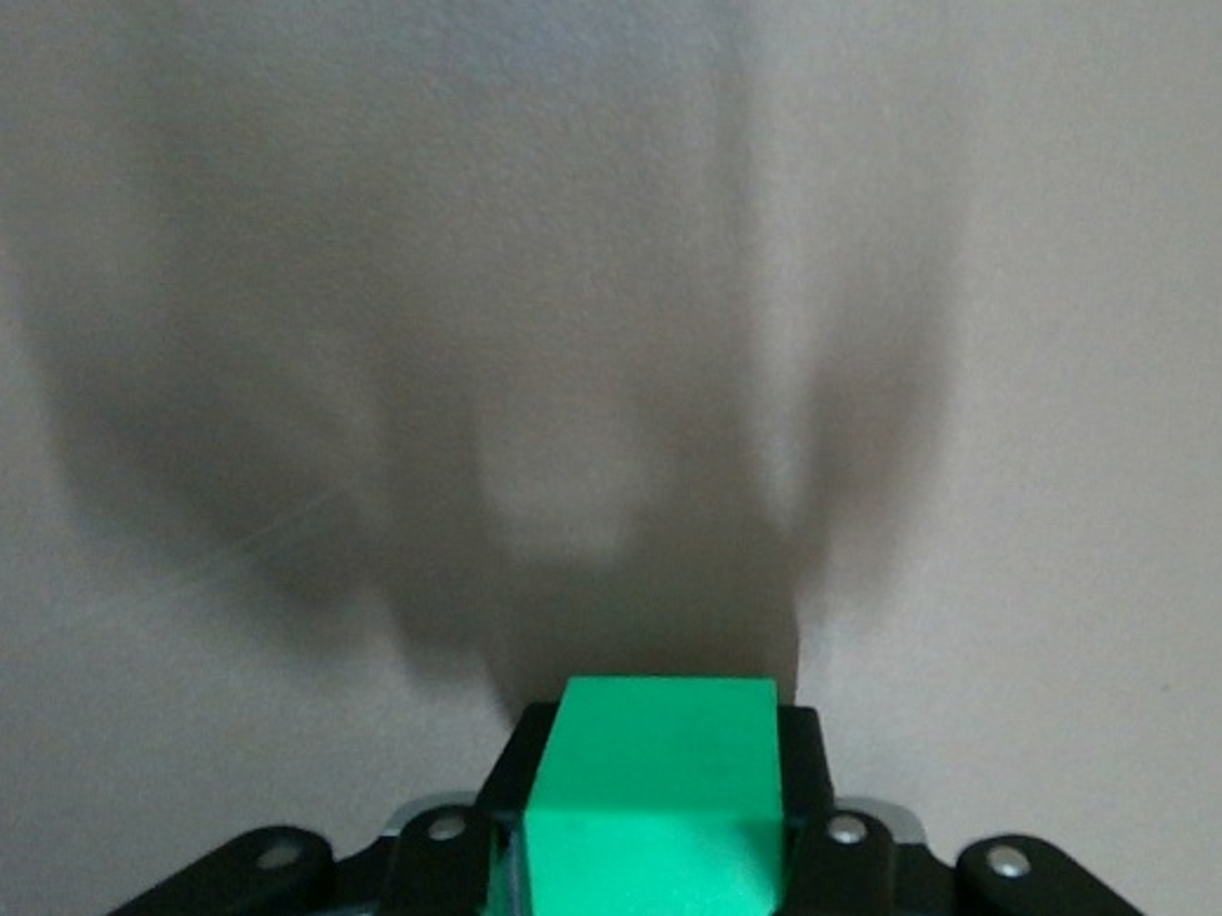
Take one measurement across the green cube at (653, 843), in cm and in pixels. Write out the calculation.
Real size ≈ 3.2 cm
Endpoints: (528, 843), (782, 843)
Apparent size = 782 − 528 = 254 px
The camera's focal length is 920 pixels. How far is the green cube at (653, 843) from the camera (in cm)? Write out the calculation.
Distance from the camera = focal length × real size / apparent size = 920 × 3.2 / 254 = 11.6 cm
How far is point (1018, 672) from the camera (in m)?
0.168
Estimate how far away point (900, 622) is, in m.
0.163
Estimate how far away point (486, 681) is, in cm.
15.9
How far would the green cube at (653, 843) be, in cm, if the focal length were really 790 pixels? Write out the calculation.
Distance from the camera = focal length × real size / apparent size = 790 × 3.2 / 254 = 10.0 cm
